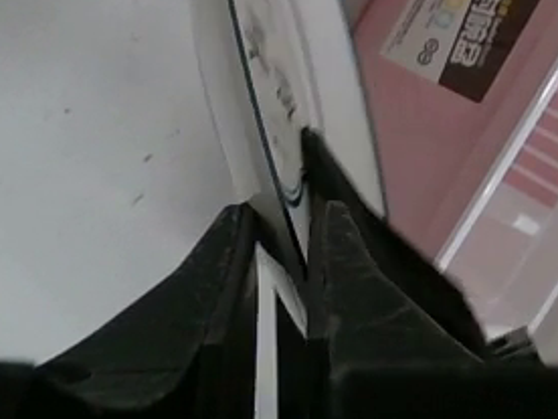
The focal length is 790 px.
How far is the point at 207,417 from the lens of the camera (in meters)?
0.066

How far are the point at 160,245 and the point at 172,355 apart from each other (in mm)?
427

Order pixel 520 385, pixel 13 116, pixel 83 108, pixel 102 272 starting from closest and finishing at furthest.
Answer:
pixel 520 385 → pixel 13 116 → pixel 83 108 → pixel 102 272

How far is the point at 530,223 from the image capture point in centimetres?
70.7

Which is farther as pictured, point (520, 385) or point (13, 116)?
point (13, 116)

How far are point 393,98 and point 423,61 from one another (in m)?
0.029

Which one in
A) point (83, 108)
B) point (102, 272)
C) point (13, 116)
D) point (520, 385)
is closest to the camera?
point (520, 385)

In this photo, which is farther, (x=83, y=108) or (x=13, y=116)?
(x=83, y=108)

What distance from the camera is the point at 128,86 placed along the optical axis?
0.408 metres

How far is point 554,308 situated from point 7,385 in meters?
0.960

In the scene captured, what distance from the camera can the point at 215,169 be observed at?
0.499 m

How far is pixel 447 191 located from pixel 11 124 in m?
0.238

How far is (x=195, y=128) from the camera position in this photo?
46.5 cm

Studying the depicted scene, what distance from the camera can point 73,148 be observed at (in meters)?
0.405

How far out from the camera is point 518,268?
71.0 centimetres

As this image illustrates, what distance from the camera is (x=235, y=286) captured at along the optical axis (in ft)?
0.333

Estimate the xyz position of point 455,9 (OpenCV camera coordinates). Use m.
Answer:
(0.109, -0.124, 0.476)

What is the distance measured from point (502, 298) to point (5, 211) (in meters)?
0.469

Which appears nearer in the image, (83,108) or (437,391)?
(437,391)

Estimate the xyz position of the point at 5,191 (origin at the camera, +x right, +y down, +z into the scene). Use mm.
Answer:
(-132, -9, 388)

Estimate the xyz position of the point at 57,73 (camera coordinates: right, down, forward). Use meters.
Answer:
(-0.104, -0.064, 0.371)

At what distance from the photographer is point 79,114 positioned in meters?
0.395

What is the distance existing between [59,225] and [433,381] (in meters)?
0.414
